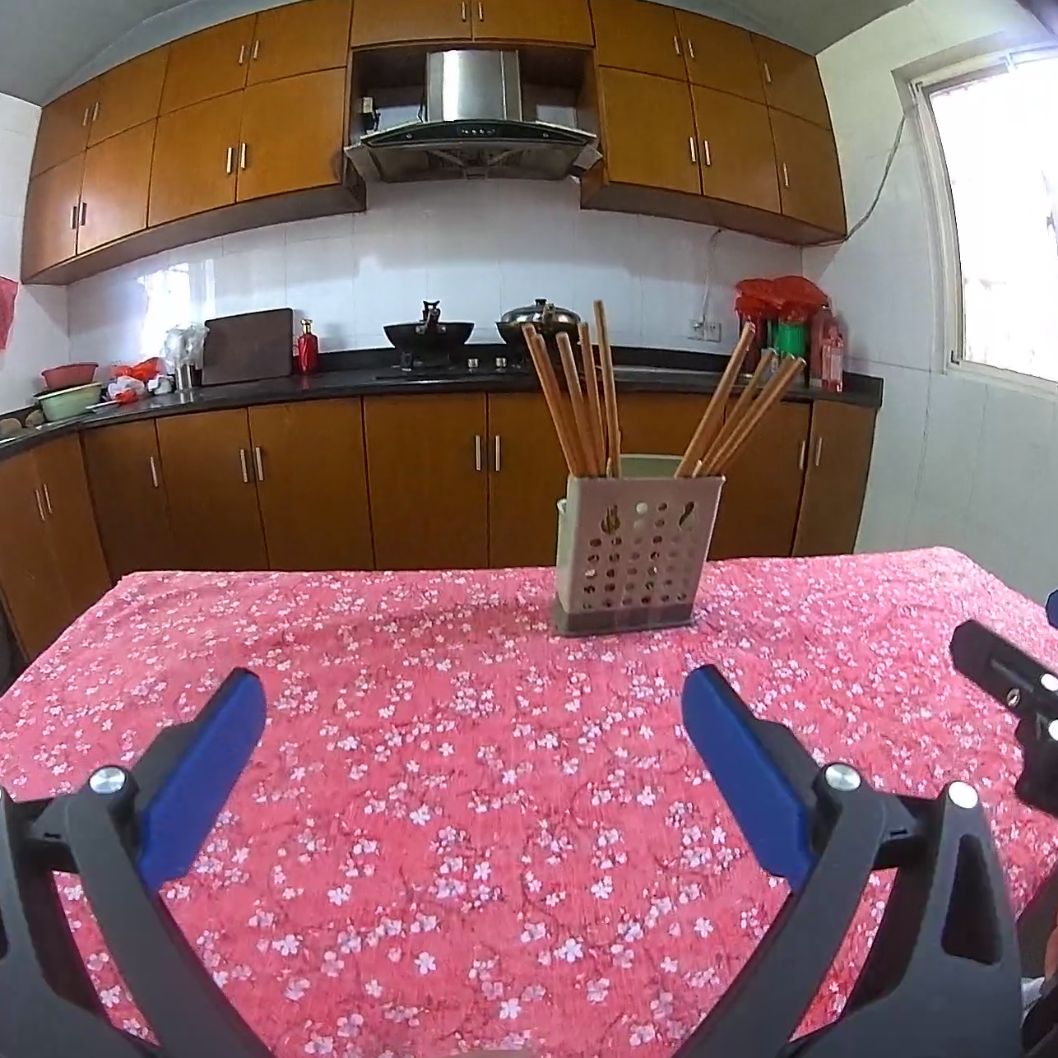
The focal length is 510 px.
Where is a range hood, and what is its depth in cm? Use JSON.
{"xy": [471, 132], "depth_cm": 124.8}
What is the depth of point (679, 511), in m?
0.38
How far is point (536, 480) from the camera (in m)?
1.55
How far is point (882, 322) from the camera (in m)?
1.35
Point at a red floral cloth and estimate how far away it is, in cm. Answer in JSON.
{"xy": [476, 833], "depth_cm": 23.4}
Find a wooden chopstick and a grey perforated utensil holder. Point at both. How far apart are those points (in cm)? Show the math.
Wooden chopstick: at (714, 410), depth: about 33.2 cm
Grey perforated utensil holder: at (636, 536), depth: about 38.8 cm
Difference across the image: about 10.3 cm
Depth difference = 38.8 - 33.2 = 5.6 cm
Straight-line distance = sqrt(difference across the image^2 + depth difference^2) = sqrt(10.3^2 + 5.6^2) = 11.7 cm
